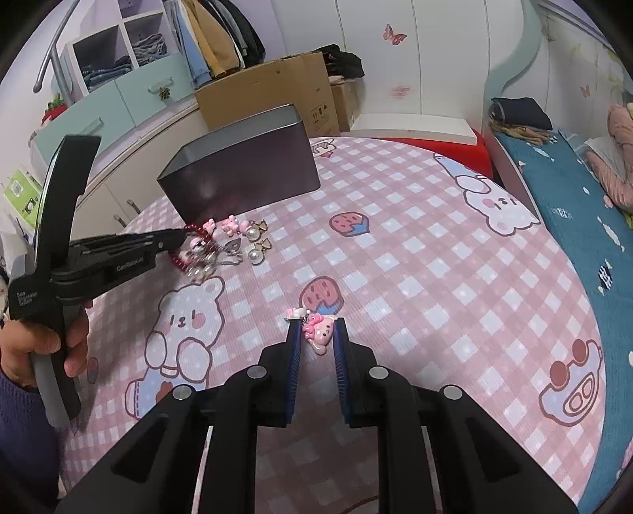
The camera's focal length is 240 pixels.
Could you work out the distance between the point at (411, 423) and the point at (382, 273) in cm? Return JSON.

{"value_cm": 10.4}

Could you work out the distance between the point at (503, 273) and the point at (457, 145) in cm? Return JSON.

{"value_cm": 110.5}

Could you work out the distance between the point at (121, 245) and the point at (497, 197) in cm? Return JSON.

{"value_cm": 30.0}

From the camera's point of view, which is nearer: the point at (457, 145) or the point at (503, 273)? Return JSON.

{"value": "point at (503, 273)"}

